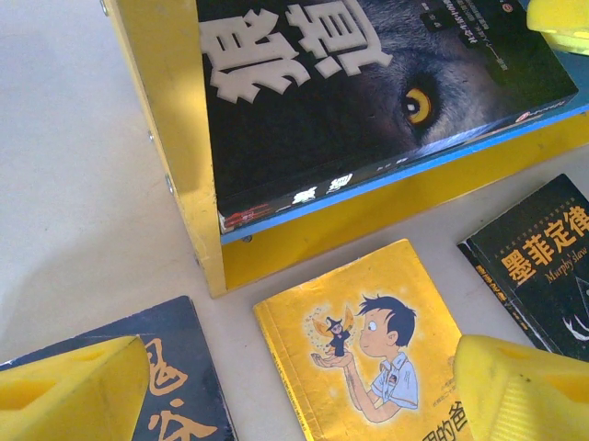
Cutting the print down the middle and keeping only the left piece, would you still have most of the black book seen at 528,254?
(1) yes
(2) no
2
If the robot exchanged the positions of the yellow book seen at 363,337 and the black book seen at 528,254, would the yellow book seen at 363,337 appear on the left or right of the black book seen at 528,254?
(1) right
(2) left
1
